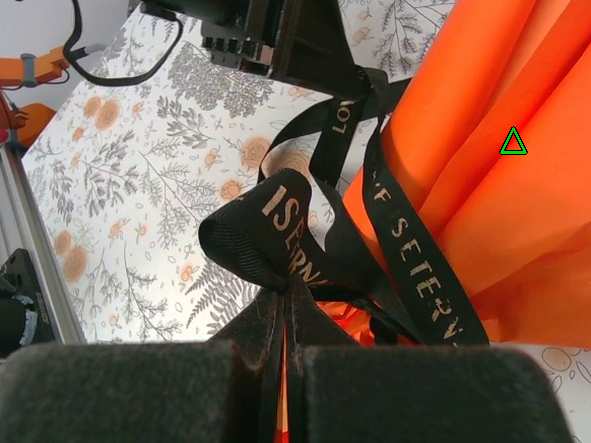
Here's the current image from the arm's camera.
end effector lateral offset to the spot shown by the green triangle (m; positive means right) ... +0.093
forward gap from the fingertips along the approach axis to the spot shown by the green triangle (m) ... 0.053
